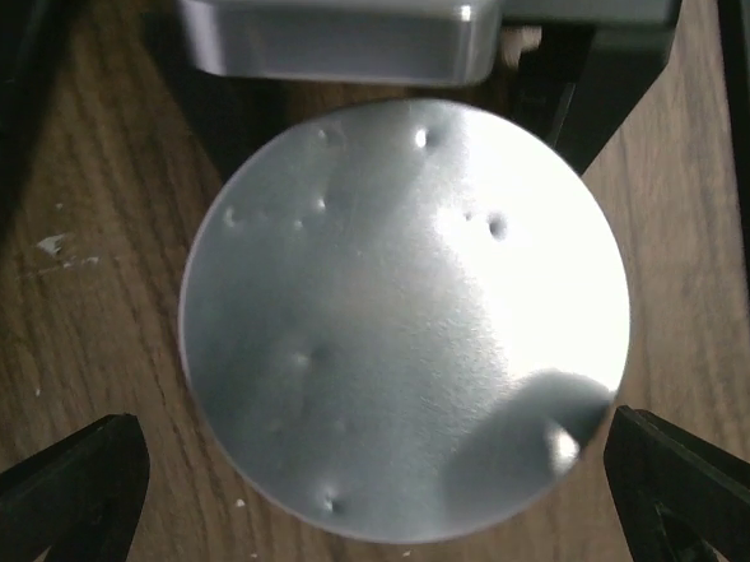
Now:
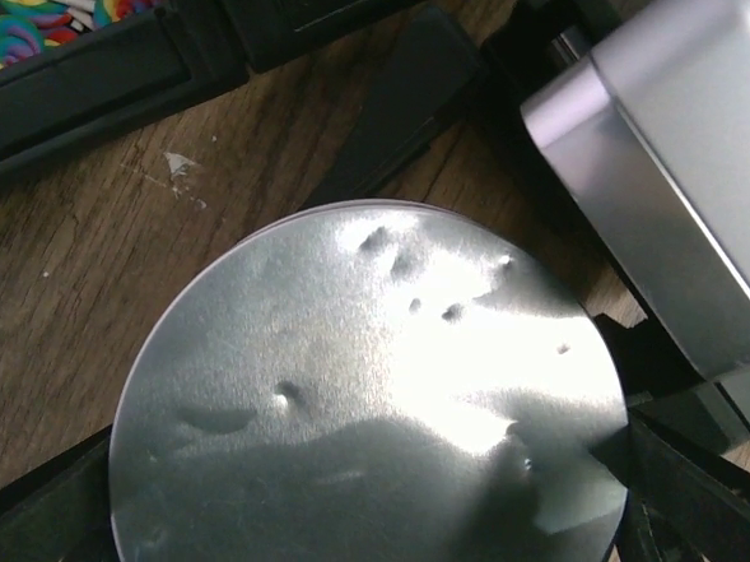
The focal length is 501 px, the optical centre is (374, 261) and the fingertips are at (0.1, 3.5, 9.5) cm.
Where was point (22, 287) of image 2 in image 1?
[31, 413]
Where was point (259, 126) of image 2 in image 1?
[81, 170]
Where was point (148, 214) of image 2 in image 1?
[65, 297]
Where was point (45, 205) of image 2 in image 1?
out of view
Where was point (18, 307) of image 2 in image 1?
[41, 428]
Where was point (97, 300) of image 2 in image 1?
[85, 381]
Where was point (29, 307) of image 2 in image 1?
[48, 422]
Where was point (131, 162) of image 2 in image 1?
[21, 270]
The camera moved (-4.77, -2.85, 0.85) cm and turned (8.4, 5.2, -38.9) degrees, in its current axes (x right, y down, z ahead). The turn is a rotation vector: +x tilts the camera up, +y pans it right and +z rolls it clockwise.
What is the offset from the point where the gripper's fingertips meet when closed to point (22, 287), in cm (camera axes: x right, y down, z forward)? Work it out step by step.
In image 1: (31, 413)
Lens distortion: small
Without the rotation = (31, 413) rotated by (-8.4, -5.2, 38.9) degrees = (-93, 210)
Parallax in x = -93 - 22 = -115 px
Pixels from centre = -93 - 374 = -467 px
Depth = (focal length · move right - pixels from centre · move ahead) / parallax = (501 · (-4.77) - (-467) · 0.85) / (-115) = (-2389.77 - (-396.95)) / (-115) = -1992.82 / (-115) = 17.3 cm
Right of the camera = (x - centre x) · depth / focal length = (22 - 374) · 17.3 / 501 = -12.2 cm
Down from the camera = (y - centre y) · depth / focal length = (287 - 261) · 17.3 / 501 = 0.9 cm
From the fingertips = (right, down, depth) - fingertips = (-12.2, 0.9, 17.3) - (0.1, 3.5, 9.5) = (-12.3, -2.6, 7.8) cm
If I closed now, would that point be between the fingertips? no
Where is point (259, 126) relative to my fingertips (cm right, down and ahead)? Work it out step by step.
In image 1: (81, 170)
Lens distortion: small
Without the rotation = (81, 170) rotated by (-8.4, -5.2, 38.9) degrees = (136, 58)
Parallax in x = 136 - 259 = -123 px
Pixels from centre = 136 - 374 = -238 px
Depth = (focal length · move right - pixels from centre · move ahead) / parallax = (501 · (-4.77) - (-238) · 0.85) / (-123) = (-2389.77 - (-202.3)) / (-123) = -2187.47 / (-123) = 17.8 cm
Right of the camera = (x - centre x) · depth / focal length = (259 - 374) · 17.8 / 501 = -4.1 cm
Down from the camera = (y - centre y) · depth / focal length = (126 - 261) · 17.8 / 501 = -4.8 cm
From the fingertips = (right, down, depth) - fingertips = (-4.1, -4.8, 17.8) - (0.1, 3.5, 9.5) = (-4.2, -8.3, 8.3) cm
If I closed now, would that point be between the fingertips? no
